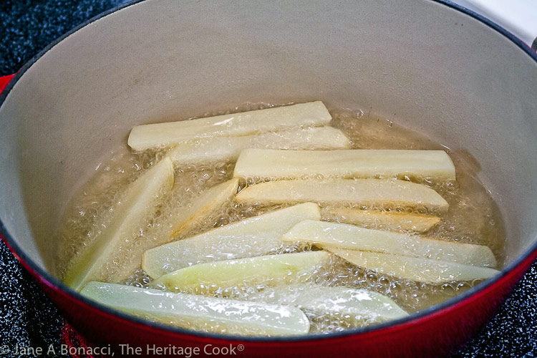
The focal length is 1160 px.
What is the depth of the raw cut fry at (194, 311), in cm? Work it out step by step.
Edge pixels: (83, 295), (310, 326)
True span ≈ 9.4 cm
Span in pixels = √((310 - 83)² + (326 - 295)²) = 229 px
Depth = focal length × true span / span in pixels = 1160 × 9.4 / 229 = 47.6 cm
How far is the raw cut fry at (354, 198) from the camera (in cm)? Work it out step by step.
Edge pixels: (237, 194), (447, 202)
True span ≈ 9.8 cm
Span in pixels = √((447 - 237)² + (202 - 194)²) = 210 px
Depth = focal length × true span / span in pixels = 1160 × 9.8 / 210 = 54.1 cm
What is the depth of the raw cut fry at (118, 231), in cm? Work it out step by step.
Edge pixels: (170, 159), (70, 288)
True span ≈ 7.5 cm
Span in pixels = √((170 - 70)² + (288 - 159)²) = 163 px
Depth = focal length × true span / span in pixels = 1160 × 7.5 / 163 = 53.4 cm
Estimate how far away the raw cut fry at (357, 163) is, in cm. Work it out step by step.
Edge pixels: (234, 165), (455, 167)
True span ≈ 10.5 cm
Span in pixels = √((455 - 234)² + (167 - 165)²) = 221 px
Depth = focal length × true span / span in pixels = 1160 × 10.5 / 221 = 55.1 cm
